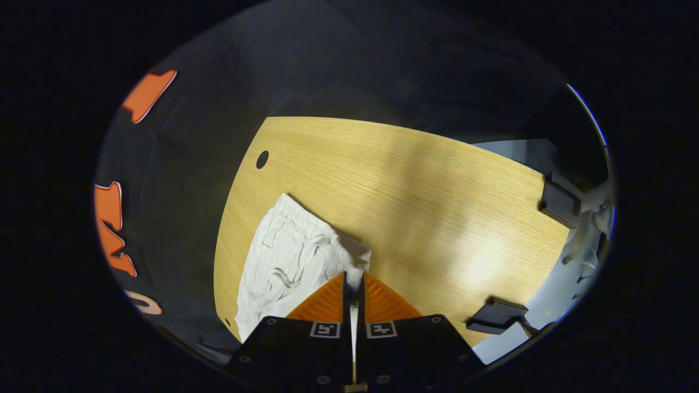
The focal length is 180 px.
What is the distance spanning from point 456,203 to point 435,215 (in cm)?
3.1

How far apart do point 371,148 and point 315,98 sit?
380 millimetres

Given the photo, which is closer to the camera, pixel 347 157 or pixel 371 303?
pixel 371 303

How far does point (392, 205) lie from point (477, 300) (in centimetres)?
18.3

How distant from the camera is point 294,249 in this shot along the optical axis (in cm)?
27.2

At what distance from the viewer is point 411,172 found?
0.706 feet

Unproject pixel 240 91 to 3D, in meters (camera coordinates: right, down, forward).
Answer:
(-0.313, -0.351, 0.326)

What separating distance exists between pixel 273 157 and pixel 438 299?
0.430 meters

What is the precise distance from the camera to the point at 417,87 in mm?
498

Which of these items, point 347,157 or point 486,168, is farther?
point 347,157

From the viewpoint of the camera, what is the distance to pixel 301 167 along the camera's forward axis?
0.311m

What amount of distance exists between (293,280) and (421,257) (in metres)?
0.212

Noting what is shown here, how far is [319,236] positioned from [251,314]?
1.142ft

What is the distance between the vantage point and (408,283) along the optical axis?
186 millimetres

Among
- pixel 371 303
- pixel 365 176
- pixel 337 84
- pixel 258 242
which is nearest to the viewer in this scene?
pixel 371 303

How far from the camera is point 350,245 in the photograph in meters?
0.207

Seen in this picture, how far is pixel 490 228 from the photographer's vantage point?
153 mm

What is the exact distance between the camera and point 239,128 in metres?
0.397

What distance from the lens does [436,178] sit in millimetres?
198

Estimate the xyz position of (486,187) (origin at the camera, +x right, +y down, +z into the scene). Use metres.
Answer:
(0.162, -0.018, 0.163)

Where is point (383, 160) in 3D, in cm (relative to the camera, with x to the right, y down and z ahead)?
(4.5, -6.5, 23.8)

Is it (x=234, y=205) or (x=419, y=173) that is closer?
(x=419, y=173)

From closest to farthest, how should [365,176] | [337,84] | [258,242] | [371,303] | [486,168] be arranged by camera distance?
[371,303] < [486,168] < [365,176] < [258,242] < [337,84]
